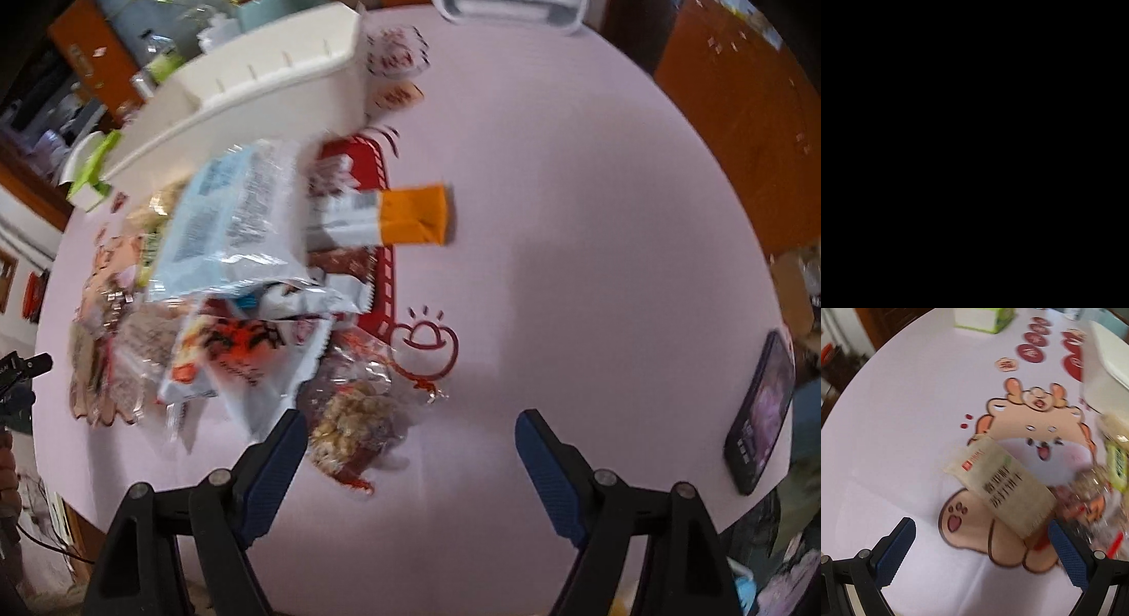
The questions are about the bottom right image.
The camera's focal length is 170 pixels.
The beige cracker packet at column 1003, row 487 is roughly 68 millimetres across.
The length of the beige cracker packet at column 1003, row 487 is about 140 millimetres.
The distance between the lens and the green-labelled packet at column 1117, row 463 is 199 millimetres.
